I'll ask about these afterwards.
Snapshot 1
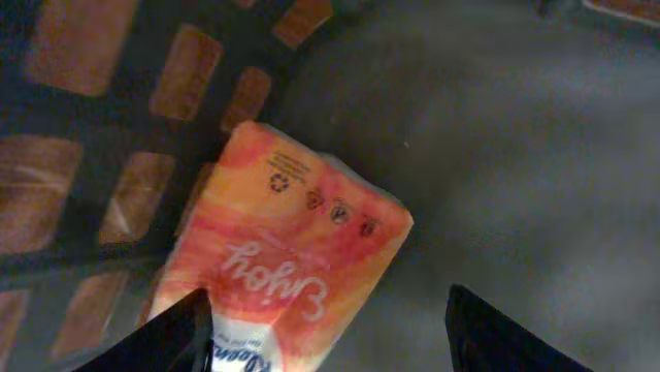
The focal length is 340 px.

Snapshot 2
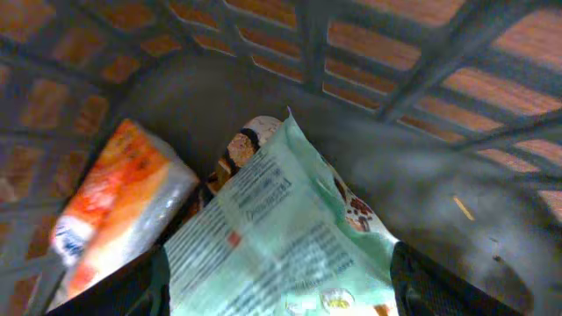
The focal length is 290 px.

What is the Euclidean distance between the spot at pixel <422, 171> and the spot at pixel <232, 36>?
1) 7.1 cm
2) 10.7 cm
2) 10.7 cm

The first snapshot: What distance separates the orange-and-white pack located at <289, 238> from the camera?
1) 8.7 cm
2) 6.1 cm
1) 8.7 cm

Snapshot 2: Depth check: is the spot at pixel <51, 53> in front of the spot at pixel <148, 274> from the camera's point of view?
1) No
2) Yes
1) No

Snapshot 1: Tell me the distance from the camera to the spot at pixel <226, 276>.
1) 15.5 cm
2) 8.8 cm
2) 8.8 cm

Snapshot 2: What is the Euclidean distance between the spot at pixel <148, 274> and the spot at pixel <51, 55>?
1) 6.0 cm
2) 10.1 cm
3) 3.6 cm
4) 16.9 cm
2) 10.1 cm

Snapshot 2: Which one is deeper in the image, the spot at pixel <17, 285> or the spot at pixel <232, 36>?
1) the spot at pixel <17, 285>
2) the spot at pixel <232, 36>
1) the spot at pixel <17, 285>

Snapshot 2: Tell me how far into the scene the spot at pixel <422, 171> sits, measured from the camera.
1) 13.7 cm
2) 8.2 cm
1) 13.7 cm

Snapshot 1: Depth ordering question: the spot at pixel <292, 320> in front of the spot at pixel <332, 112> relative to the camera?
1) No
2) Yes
2) Yes

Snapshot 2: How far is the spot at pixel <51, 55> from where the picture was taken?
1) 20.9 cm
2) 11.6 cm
2) 11.6 cm

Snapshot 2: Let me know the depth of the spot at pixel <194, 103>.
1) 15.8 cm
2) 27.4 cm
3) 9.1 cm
1) 15.8 cm

